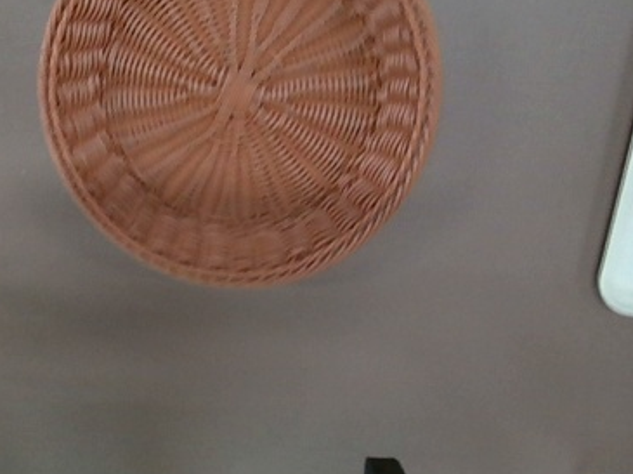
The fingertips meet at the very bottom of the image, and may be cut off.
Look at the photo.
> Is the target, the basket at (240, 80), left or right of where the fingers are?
right
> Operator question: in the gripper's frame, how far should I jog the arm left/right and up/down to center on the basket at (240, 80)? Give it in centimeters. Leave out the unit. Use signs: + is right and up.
(2.9, 12.4)
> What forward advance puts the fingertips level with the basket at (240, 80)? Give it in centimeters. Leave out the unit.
39.8
